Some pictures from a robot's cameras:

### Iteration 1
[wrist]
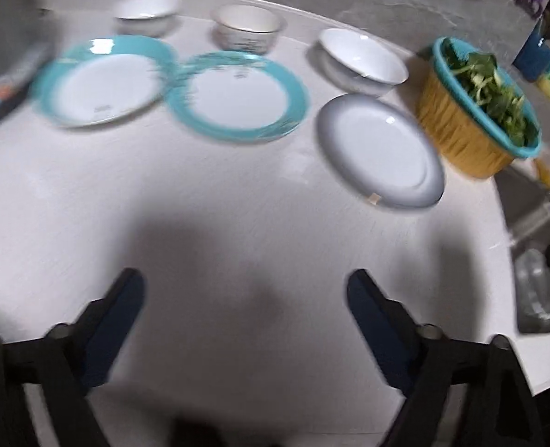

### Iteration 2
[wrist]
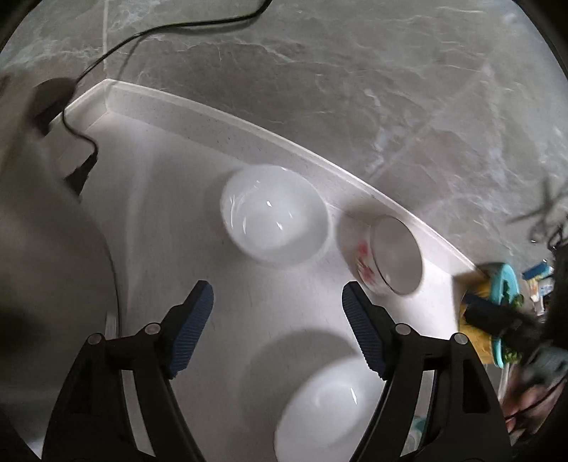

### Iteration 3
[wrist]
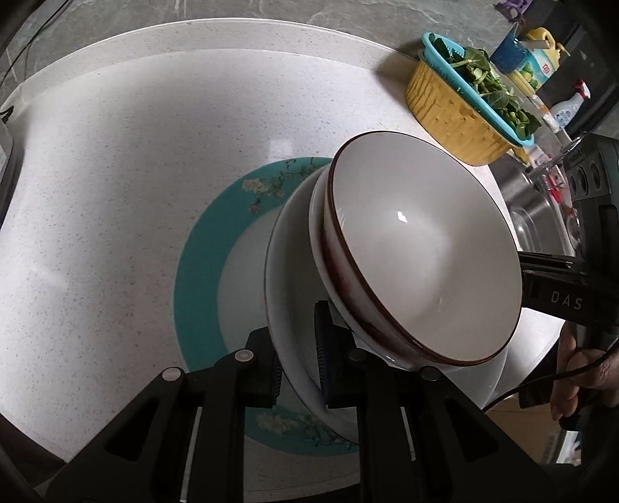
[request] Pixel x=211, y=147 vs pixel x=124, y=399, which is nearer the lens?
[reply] pixel x=124, y=399
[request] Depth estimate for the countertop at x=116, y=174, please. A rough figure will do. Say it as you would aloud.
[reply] thirteen centimetres
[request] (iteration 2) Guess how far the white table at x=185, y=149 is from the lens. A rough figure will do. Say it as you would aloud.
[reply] thirty-one centimetres
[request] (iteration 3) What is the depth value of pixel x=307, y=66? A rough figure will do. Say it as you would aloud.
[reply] twenty-two centimetres
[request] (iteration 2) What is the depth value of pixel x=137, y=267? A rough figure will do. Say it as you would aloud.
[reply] twenty-one centimetres
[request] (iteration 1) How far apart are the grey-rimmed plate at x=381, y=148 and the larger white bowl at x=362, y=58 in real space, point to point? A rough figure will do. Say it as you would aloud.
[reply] twenty centimetres
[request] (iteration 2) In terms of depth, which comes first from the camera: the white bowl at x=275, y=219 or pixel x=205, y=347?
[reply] pixel x=205, y=347
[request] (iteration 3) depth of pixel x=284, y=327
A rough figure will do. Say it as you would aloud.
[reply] eight centimetres
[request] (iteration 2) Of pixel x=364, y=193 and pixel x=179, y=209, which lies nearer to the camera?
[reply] pixel x=179, y=209
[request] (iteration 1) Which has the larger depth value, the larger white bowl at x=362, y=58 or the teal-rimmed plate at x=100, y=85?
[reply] the larger white bowl
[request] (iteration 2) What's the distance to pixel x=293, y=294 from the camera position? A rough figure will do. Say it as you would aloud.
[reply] twenty-eight centimetres
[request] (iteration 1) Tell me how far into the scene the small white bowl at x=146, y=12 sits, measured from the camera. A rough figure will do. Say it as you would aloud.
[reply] thirty-four centimetres
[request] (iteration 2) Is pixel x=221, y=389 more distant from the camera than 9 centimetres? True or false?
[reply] true
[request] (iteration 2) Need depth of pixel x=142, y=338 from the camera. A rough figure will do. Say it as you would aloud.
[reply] six centimetres
